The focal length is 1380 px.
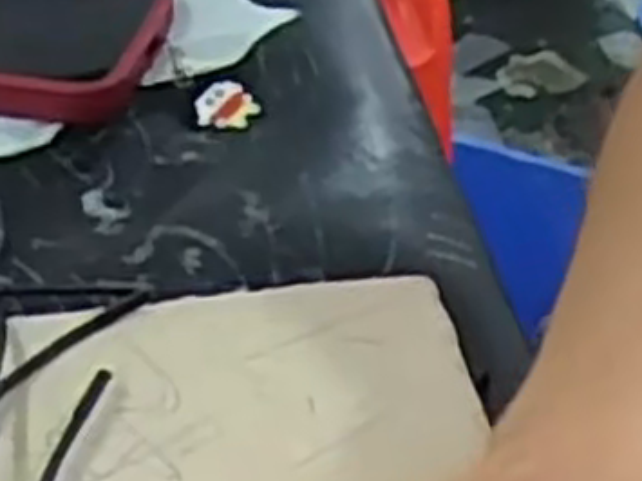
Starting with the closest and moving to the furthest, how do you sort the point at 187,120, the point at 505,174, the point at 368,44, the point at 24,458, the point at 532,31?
1. the point at 24,458
2. the point at 187,120
3. the point at 368,44
4. the point at 505,174
5. the point at 532,31

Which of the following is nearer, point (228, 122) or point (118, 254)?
point (118, 254)

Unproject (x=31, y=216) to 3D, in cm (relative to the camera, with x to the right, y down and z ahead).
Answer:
(-8.4, -0.7, 40.8)

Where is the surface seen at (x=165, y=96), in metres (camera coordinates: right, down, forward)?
(-0.051, -0.048, 0.460)

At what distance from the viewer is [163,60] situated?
46.6 cm

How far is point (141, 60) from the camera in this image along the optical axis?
0.470 meters

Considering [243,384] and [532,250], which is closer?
[243,384]

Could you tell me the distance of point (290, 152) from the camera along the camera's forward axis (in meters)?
0.436

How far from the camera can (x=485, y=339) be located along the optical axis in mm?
369

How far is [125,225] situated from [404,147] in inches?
3.76

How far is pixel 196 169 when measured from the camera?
429 millimetres

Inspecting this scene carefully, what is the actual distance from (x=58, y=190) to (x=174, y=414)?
0.419 ft

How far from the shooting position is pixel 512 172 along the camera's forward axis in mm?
1432

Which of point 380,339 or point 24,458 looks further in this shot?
point 380,339

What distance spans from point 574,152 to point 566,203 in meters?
0.398

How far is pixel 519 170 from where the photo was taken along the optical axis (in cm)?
142.9

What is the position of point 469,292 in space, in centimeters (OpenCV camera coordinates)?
(4.2, 1.4, 38.7)

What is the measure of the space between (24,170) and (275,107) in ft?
0.281

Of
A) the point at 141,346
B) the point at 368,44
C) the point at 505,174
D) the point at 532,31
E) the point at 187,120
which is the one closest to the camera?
the point at 141,346

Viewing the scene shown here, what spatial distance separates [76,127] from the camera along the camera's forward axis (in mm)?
442

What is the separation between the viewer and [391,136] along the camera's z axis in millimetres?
448

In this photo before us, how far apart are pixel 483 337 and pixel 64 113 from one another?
159 millimetres
